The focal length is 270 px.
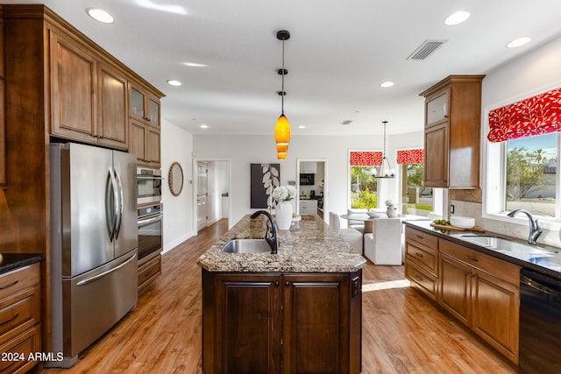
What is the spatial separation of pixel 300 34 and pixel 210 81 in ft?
4.80

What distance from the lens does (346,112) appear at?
4.80 meters

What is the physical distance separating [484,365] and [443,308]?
2.53 feet

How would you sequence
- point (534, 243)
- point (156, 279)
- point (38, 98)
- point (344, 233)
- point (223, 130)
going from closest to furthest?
point (38, 98) → point (534, 243) → point (156, 279) → point (344, 233) → point (223, 130)

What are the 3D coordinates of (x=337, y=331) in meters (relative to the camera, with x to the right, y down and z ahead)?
(0.38, 0.95, 1.76)

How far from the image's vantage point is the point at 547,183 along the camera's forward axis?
2.54 m

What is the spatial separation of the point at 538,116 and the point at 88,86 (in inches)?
157

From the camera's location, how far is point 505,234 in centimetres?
275

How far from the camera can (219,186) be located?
397 inches

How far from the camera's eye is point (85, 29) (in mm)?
2156

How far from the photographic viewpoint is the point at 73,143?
84.6 inches

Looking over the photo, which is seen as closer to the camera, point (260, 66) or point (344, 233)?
point (260, 66)

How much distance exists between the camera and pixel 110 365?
210cm

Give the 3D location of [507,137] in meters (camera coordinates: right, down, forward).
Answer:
(2.31, -0.50, 2.74)

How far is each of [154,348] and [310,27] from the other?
2962 mm

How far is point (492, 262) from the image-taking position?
2.15 metres

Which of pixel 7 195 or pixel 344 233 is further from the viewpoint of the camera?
pixel 344 233

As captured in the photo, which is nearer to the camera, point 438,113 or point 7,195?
point 7,195

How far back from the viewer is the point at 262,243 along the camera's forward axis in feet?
8.29

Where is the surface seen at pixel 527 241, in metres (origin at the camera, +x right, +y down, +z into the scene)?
(2.26, 0.50, 2.47)

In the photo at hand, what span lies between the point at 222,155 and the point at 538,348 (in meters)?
6.48

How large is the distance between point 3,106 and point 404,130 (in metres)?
6.78

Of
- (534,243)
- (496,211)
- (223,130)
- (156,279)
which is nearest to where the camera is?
(534,243)
